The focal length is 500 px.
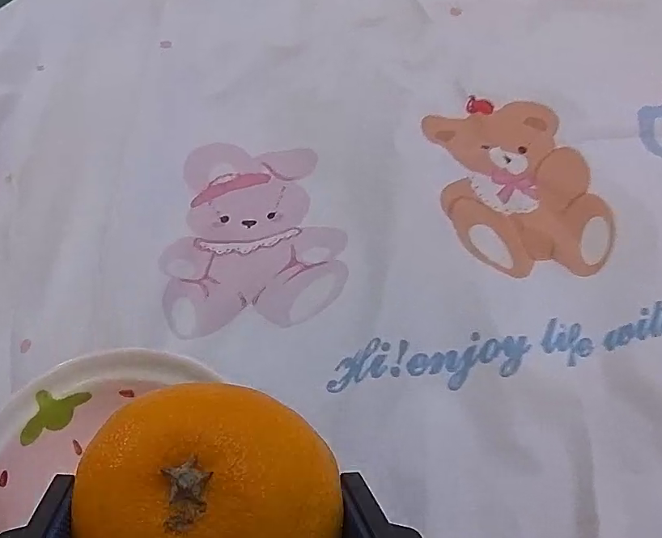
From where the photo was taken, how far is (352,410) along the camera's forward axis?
21.3 cm

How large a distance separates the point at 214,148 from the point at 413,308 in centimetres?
19.2

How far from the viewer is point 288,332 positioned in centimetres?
24.7

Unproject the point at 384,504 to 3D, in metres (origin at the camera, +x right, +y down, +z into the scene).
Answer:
(0.025, 0.093, 0.186)

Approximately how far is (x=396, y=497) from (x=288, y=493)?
11.4cm

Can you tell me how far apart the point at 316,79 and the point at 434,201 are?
0.516ft

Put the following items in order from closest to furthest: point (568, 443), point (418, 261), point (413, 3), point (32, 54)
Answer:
1. point (568, 443)
2. point (418, 261)
3. point (413, 3)
4. point (32, 54)

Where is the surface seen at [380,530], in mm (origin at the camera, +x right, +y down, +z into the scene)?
(12, 48, 86)

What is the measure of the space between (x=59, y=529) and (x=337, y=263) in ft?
0.669

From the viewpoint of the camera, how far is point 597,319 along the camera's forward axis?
0.708 ft

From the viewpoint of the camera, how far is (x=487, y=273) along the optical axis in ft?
0.789

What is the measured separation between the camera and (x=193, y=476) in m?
0.086

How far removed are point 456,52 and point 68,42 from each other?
0.430 metres

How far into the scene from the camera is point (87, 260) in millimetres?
301

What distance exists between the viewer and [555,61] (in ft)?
1.074

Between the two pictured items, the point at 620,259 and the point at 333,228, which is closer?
the point at 620,259

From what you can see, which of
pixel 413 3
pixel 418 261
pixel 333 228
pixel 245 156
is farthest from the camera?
pixel 413 3

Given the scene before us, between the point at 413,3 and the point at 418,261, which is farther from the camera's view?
the point at 413,3

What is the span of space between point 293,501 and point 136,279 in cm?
23.0

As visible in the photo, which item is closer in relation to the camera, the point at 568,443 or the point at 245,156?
the point at 568,443

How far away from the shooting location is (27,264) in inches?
12.22

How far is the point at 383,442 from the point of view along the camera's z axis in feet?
0.663

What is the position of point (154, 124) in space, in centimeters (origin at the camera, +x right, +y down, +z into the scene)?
(-13.2, -11.9, 36.7)
